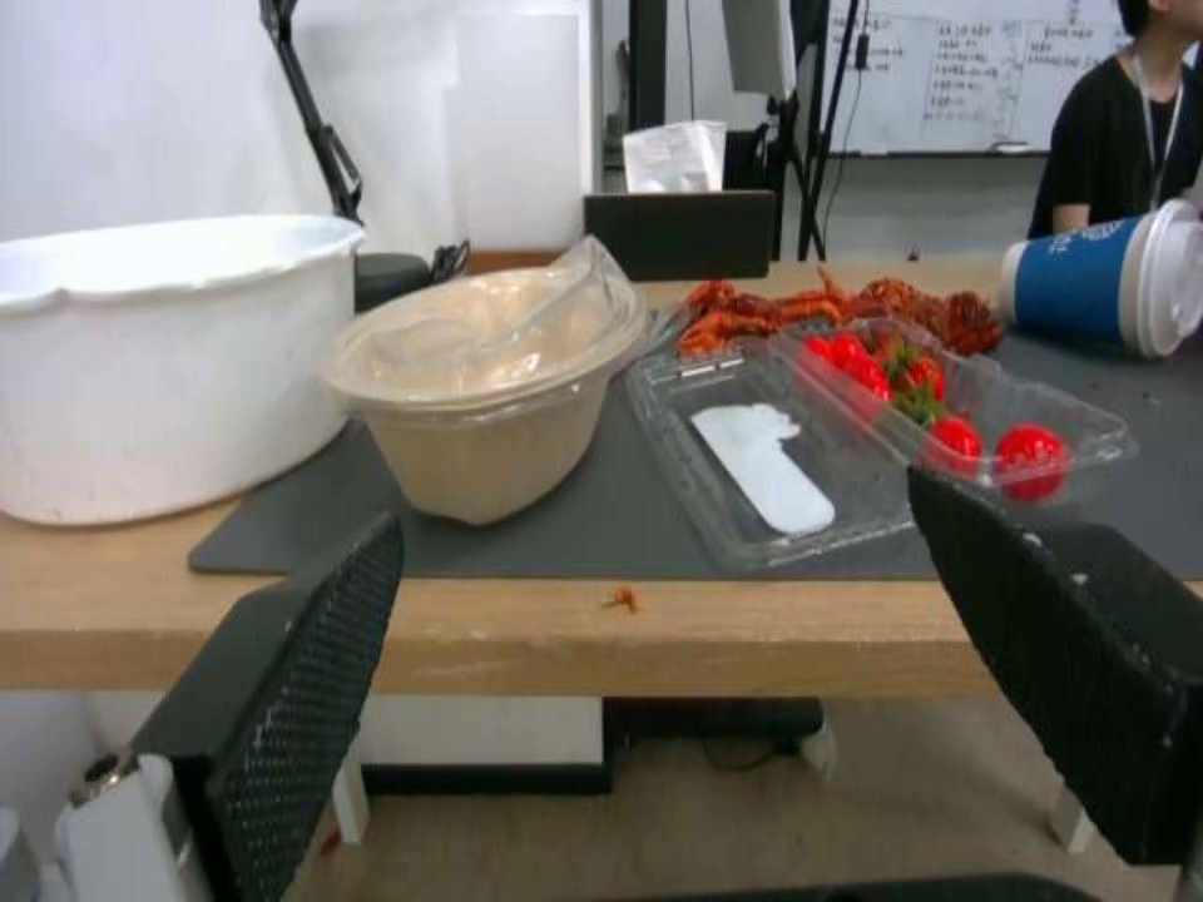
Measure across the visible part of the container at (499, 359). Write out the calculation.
Real size ≈ 12.9 cm
Opposite edges: (447, 281), (573, 468)
Apparent size = √((573 − 447)² + (468 − 281)²) = 225 px
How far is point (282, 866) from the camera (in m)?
0.078
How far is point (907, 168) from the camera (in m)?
2.754
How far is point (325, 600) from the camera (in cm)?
9.0
